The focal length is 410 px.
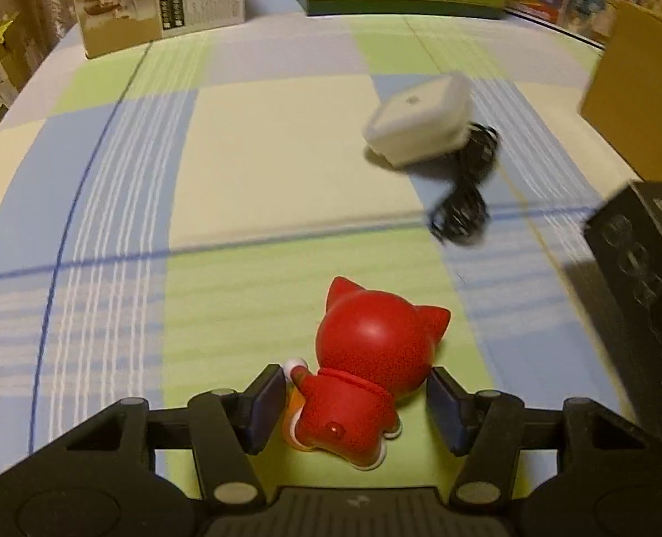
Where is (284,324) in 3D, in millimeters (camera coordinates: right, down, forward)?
(-22, 26, 191)

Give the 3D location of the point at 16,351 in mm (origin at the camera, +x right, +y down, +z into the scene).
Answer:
(-168, 43, 170)

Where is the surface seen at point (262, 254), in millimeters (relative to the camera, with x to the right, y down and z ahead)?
(-36, -7, 213)

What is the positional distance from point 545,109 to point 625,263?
231 millimetres

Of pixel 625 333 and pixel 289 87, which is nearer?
pixel 625 333

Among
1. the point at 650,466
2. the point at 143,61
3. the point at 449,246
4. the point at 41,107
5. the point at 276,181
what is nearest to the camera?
the point at 650,466

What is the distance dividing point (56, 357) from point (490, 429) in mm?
195

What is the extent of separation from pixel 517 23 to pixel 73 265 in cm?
59.4

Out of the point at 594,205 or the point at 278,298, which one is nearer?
the point at 278,298

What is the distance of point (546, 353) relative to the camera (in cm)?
18.4

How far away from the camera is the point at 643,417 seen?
0.526 feet

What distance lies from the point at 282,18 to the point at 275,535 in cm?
47.8

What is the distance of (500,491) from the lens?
5.9 cm

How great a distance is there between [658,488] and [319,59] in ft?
1.243

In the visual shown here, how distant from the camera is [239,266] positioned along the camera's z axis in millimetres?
209

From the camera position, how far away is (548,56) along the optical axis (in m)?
0.403

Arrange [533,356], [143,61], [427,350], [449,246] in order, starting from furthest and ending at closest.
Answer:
[143,61] → [449,246] → [533,356] → [427,350]

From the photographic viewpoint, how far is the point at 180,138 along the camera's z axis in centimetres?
26.9

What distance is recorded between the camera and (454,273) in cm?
21.2

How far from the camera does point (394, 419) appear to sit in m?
0.143

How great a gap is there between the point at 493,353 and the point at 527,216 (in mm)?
103

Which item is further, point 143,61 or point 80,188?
point 143,61

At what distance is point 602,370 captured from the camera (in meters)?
0.177
